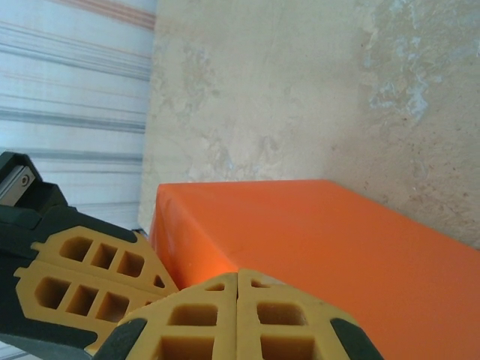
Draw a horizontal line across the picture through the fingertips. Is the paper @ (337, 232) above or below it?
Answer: Above
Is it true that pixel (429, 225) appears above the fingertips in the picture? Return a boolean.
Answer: True
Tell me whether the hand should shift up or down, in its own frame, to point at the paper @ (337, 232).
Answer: Down
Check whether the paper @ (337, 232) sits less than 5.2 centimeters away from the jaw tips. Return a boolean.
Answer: False
